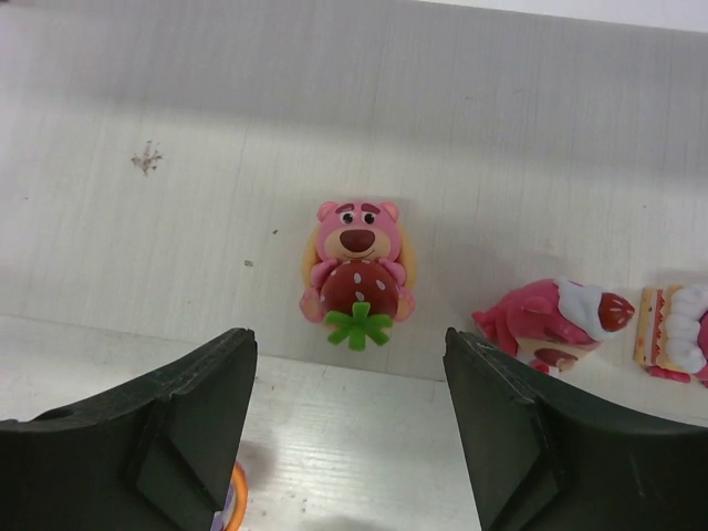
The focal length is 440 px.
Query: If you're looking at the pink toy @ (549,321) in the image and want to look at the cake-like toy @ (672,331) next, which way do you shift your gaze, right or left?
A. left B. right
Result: B. right
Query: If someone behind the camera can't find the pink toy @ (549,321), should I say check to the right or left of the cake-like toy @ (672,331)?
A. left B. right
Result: A. left
